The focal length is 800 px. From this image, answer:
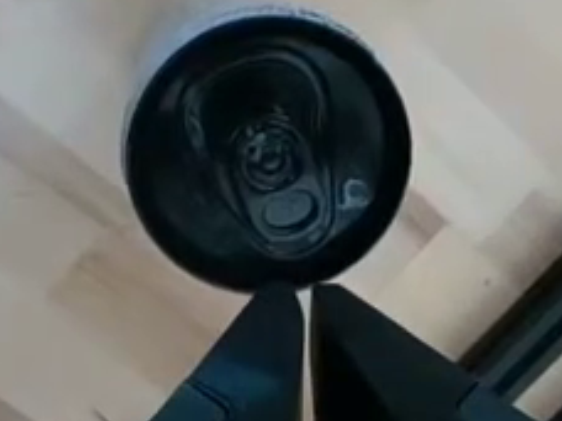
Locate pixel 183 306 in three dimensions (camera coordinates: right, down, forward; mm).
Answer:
(-41, 39, 331)

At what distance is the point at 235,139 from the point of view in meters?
0.16

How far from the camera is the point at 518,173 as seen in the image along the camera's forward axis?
0.33m

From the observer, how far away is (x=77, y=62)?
295 mm

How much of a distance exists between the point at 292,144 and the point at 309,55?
0.02 meters

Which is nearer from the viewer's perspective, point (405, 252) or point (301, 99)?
point (301, 99)

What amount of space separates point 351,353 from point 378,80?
87 mm

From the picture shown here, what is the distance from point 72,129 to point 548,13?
0.19 m

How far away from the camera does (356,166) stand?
0.536 ft

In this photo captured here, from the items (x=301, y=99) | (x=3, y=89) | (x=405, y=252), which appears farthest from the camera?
(x=405, y=252)

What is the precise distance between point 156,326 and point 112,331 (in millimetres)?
18

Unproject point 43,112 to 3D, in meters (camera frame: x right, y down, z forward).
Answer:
(-0.091, -0.038, 0.298)

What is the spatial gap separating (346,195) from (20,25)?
0.18m

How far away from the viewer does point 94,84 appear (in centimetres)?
29.9

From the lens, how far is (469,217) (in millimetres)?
337

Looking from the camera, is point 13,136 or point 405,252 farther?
point 405,252

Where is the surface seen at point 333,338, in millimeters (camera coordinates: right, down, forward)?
(6, 14, 89)

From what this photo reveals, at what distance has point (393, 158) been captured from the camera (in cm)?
16.5

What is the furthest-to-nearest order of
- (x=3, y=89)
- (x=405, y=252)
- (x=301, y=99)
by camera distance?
1. (x=405, y=252)
2. (x=3, y=89)
3. (x=301, y=99)

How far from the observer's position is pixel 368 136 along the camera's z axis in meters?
0.16

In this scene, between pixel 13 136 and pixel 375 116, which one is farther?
pixel 13 136

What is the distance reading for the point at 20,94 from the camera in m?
0.29

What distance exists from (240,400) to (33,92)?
250mm
